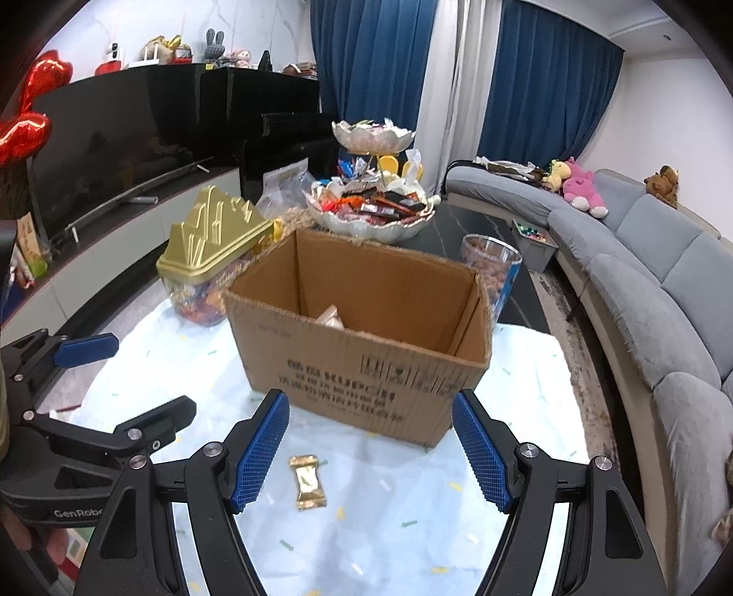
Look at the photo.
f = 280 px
Going by depth from the camera, is point (522, 361) the nearer one relative to point (331, 89)?
Answer: yes
Is the separation between point (422, 182) and the camera under 1 m?
Answer: no
Tell me how far into the scene point (513, 173) sits, measured from the camera. Tell me briefly.
Answer: Estimated at 1.704 m.
Would you say point (385, 303) lies more than 0.17 m from where the camera is?
Answer: yes
